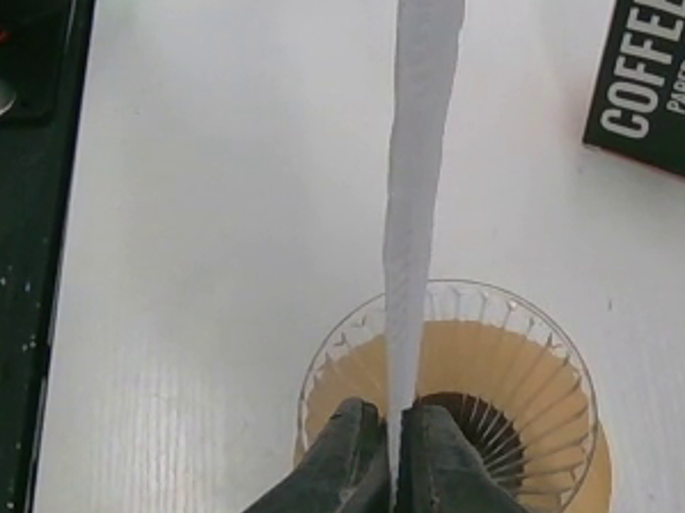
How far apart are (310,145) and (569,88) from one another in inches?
6.53

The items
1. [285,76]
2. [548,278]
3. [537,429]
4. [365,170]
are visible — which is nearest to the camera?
[537,429]

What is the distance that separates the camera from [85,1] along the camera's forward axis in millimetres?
620

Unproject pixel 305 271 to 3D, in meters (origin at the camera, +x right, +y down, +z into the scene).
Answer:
(-0.019, 0.009, 0.502)

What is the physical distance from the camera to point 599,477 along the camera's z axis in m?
0.325

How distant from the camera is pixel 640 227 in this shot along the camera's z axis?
0.505 metres

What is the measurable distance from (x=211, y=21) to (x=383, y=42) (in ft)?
0.375

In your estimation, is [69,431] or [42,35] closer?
[69,431]

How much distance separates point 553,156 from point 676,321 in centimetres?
12.5

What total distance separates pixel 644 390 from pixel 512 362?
141mm

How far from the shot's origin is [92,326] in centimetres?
49.2

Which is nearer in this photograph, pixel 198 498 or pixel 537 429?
pixel 537 429

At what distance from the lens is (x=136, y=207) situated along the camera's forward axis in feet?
1.745

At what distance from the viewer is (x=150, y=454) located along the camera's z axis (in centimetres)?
45.2

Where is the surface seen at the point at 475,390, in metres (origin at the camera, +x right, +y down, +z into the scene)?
(0.052, 0.052, 0.345)

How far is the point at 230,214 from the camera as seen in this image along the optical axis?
0.526 m

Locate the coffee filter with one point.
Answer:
(427, 72)

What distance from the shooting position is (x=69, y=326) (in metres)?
0.493
